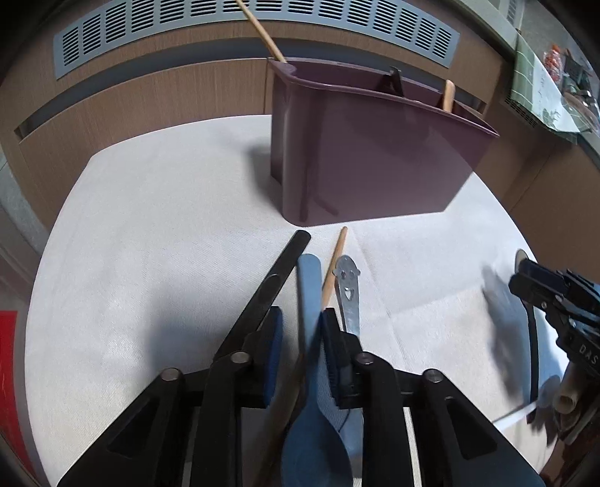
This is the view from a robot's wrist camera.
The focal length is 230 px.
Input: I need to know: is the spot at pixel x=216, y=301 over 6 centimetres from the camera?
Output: Yes.
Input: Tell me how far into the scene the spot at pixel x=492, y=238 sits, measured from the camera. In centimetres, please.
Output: It's roughly 19.8 centimetres from the lens.
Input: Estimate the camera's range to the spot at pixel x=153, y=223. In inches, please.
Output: About 6.1 inches.
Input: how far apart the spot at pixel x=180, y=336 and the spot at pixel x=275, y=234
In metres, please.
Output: About 0.094 metres, straight-line.
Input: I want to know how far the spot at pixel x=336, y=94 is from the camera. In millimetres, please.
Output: Roughly 87 millimetres from the viewpoint.
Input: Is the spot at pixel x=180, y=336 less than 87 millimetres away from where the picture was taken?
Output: No.
